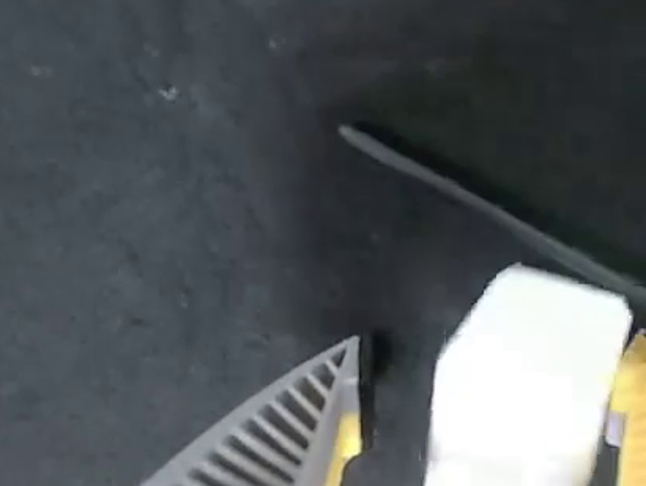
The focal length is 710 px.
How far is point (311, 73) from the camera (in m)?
0.104
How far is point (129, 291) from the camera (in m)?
0.118
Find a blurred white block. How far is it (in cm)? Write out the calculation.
Location: (522, 433)
Opposite edges: (430, 430), (592, 472)
Size in pixels = sqrt((592 - 430)^2 + (472 - 430)^2) = 167 px
Real size ≈ 2.2 cm
Depth = focal length * real size / size in pixels = 710 * 2.2 / 167 = 9.4 cm
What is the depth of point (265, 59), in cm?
10.3
